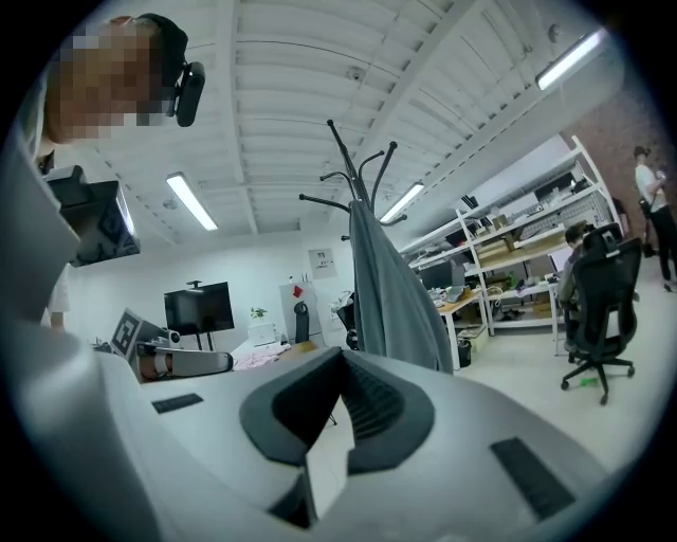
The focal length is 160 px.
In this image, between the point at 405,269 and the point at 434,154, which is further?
the point at 434,154

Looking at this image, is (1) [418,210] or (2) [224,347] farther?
(1) [418,210]

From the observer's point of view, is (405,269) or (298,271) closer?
(405,269)

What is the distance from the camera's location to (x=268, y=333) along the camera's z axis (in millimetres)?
1862

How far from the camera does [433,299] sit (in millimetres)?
2134

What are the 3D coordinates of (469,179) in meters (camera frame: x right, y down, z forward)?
(2.339, -1.608, 2.168)

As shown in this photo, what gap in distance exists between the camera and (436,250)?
149.13 inches

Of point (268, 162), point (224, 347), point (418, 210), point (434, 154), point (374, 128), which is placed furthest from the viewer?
point (418, 210)

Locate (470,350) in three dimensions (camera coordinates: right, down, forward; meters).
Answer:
(1.474, 0.928, 1.372)

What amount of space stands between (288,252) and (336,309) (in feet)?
5.607

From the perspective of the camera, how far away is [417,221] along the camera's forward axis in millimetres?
3672

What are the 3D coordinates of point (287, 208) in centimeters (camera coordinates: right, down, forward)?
(-96.1, -111.8, 275.3)

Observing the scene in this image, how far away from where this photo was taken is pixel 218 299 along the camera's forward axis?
2028mm

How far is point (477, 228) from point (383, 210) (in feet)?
6.720

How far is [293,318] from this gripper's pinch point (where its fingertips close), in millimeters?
2477

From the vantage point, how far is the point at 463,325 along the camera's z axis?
2053 mm

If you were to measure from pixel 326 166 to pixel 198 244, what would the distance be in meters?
2.853

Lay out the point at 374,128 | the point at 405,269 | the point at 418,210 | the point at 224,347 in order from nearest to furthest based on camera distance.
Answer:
the point at 405,269, the point at 374,128, the point at 224,347, the point at 418,210

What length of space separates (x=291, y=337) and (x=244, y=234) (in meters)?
2.201

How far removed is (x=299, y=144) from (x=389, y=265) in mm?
1987

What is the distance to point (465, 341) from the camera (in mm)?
1482

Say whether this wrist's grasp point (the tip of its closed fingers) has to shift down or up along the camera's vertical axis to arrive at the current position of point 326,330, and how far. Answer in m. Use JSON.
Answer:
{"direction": "down", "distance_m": 1.111}

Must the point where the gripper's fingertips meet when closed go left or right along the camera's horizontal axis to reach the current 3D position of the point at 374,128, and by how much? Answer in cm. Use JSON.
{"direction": "right", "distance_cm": 40.5}

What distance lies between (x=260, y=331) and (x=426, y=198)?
3.959m

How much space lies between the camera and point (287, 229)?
329.1cm

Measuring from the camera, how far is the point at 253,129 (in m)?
1.199

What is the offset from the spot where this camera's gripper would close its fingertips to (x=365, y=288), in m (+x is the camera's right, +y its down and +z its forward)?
(0.060, -0.013, 0.208)
